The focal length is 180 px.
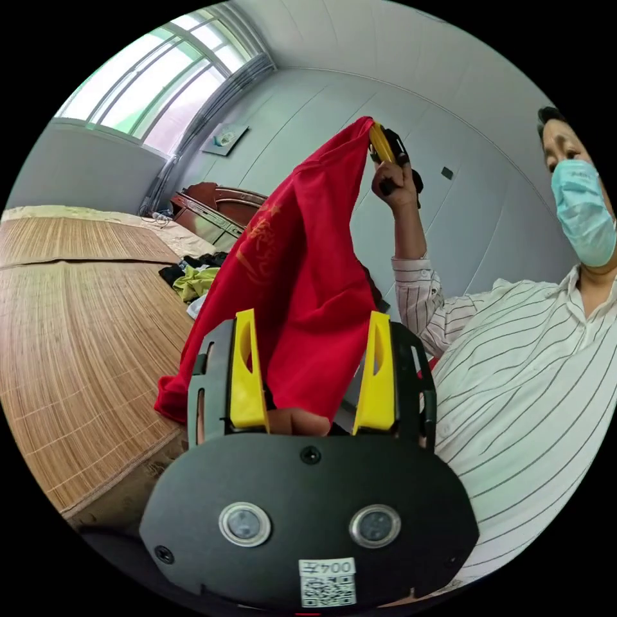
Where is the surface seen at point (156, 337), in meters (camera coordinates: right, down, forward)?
(-0.486, 0.074, 0.441)

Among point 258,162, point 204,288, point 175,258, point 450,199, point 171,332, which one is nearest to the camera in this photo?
point 171,332

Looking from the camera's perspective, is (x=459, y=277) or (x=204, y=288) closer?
(x=204, y=288)

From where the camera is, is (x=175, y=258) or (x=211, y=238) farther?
(x=211, y=238)

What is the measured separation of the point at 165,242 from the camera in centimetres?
108.5

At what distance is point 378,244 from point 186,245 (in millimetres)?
1660

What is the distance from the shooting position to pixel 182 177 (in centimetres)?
178.0

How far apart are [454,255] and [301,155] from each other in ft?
5.955

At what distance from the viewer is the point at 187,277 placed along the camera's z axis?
2.538 ft

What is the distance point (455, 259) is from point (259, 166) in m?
2.231

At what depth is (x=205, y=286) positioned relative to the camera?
73.7 centimetres

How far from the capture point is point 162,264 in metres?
0.813

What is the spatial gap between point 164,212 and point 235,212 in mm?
1082

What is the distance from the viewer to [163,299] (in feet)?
1.984

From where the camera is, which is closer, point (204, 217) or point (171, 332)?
point (171, 332)

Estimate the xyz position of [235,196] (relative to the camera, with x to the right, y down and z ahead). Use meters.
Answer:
(-0.808, -1.261, 1.601)

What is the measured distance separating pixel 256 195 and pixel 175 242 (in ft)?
3.037

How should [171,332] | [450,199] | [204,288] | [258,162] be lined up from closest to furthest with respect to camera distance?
[171,332] → [204,288] → [450,199] → [258,162]

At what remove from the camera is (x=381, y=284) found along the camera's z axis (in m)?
1.504

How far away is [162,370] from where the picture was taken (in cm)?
37.1

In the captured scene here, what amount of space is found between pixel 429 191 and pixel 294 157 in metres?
1.393

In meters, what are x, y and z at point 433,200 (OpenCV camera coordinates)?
(1.164, -1.074, 1.281)

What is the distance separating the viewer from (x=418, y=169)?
124.3cm
